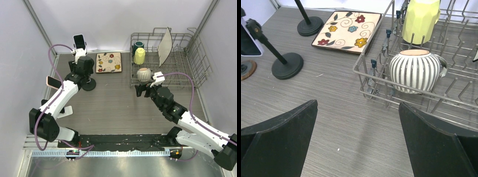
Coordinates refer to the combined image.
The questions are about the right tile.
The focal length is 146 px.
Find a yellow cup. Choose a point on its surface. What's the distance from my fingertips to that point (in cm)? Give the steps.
Where the fingertips would meet: pixel (357, 105), depth ≈ 14.9 cm
Yellow cup: pixel (420, 18), depth ≈ 35.4 cm
Forward = object depth − fingertip depth = 35.4 − 14.9 = 20.5 cm
Right of the fingertips ≈ 15.2 cm
Down from the fingertips ≈ -19.0 cm
Total distance = √(forward² + right² + down²) = √(20.5² + 15.2² + (-19.0)²) = 31.8 cm
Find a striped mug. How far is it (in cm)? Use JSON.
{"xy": [415, 70], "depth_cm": 26.7}
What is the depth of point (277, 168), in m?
0.08
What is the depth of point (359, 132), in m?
0.36
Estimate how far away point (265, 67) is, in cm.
52.3
